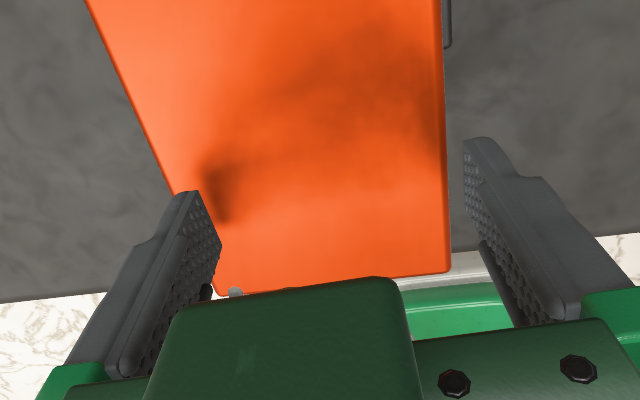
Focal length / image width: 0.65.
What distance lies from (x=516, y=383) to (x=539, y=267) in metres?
0.038

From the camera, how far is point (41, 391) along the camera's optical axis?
0.090 meters

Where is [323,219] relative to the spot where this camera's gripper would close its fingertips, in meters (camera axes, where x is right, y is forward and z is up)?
(-0.003, 0.014, -0.009)

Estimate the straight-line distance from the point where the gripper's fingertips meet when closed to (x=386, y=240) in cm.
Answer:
3.4

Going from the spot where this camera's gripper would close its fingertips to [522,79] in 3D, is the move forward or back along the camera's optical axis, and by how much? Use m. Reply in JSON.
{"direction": "forward", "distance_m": 0.090}

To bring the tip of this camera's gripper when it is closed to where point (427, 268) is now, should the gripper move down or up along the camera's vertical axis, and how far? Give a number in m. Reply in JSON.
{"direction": "down", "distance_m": 0.031}

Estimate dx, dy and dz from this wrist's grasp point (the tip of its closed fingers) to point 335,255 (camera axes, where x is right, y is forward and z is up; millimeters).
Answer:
(2, 24, -25)

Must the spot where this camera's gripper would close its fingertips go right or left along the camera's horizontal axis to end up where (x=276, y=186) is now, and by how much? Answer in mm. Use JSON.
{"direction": "left", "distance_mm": 21}

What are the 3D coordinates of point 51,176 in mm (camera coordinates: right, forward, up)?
(-192, 303, 17)

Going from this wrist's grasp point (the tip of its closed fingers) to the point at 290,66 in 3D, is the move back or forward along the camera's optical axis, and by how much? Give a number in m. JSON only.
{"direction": "back", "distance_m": 0.019}

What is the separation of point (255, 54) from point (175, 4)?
0.028 meters

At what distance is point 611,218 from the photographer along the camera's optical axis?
0.297 m

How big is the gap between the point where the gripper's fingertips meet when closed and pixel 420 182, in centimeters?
3.4

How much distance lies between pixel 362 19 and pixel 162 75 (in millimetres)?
69

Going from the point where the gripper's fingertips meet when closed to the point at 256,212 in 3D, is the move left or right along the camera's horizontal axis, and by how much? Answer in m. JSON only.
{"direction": "left", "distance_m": 0.030}

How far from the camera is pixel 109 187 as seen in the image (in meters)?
0.305

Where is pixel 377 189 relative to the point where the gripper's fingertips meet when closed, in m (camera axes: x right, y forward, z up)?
(0.017, 0.005, 0.003)

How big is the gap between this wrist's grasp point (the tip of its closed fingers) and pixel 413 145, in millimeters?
35

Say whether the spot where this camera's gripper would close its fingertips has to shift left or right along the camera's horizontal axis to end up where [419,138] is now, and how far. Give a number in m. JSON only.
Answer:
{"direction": "right", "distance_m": 0.031}

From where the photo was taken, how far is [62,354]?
162.5 cm
